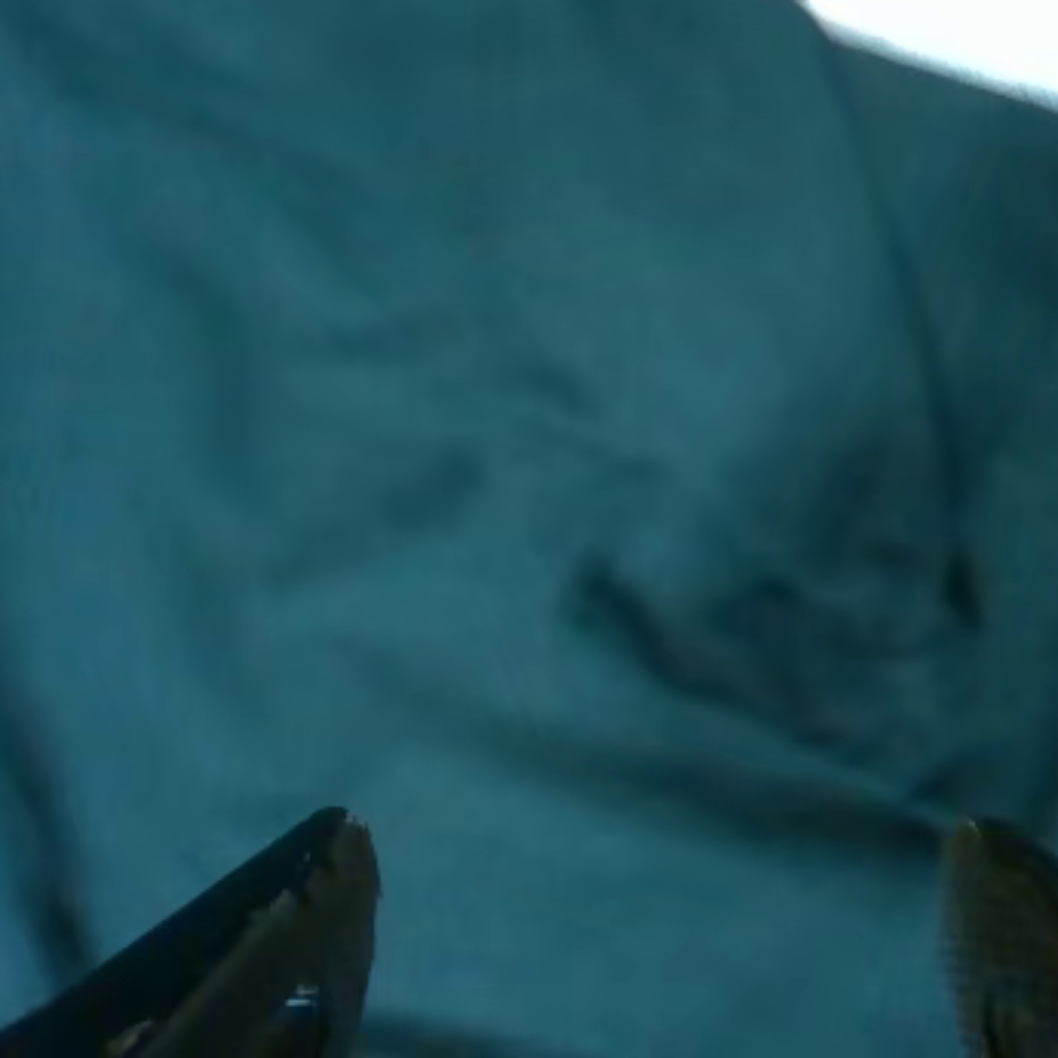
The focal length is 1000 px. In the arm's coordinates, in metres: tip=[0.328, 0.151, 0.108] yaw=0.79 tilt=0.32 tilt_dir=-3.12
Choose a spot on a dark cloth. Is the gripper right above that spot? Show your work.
Dark cloth: at (596, 440)
Going straight down, the gripper lands at: (788, 553)
Error right in the picture ≈ -0.042 m
Error up in the picture ≈ 0.022 m
Picture right, in the arm's axes = (cos(yaw), sin(yaw)) = (cos(0.79), sin(0.79)) = (0.704, 0.710)
Picture up, in the arm's axes = (-sin(yaw), cos(yaw)) = (-0.710, 0.704)
Move = error right × picture right + error up × picture up = -0.042 × (0.704, 0.710) + 0.022 × (-0.710, 0.704) = (-0.045, -0.014) m
New position = tip + move = (0.328, 0.151) + (-0.045, -0.014) = (0.283, 0.137) m
Distance to move = √((-0.045)² + (-0.014)²) = 0.047 m
Lined up (within 0.02 m)? 0.047 ≥ 0.02, so no
